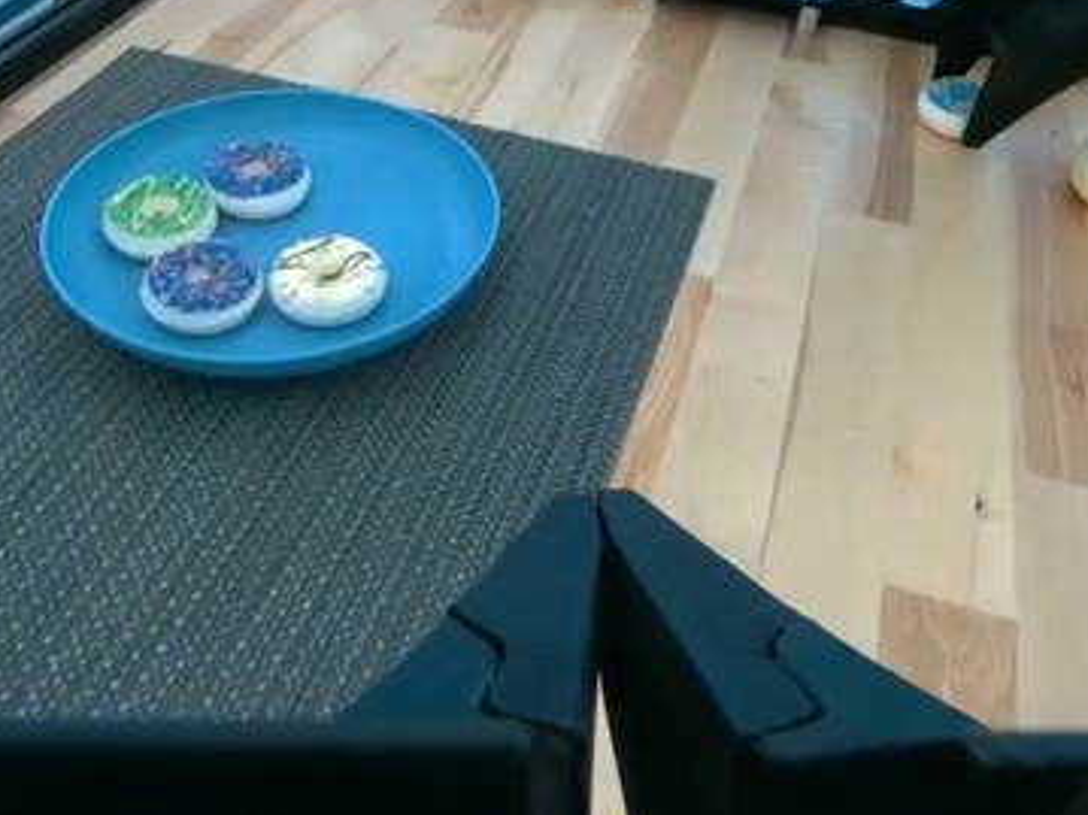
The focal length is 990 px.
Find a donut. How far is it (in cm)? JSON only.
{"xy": [198, 280], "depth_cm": 40.8}
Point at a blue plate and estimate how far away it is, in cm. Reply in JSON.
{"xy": [401, 180], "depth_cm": 48.3}
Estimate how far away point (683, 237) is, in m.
0.485
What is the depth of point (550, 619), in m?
0.074
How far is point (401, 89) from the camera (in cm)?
57.1
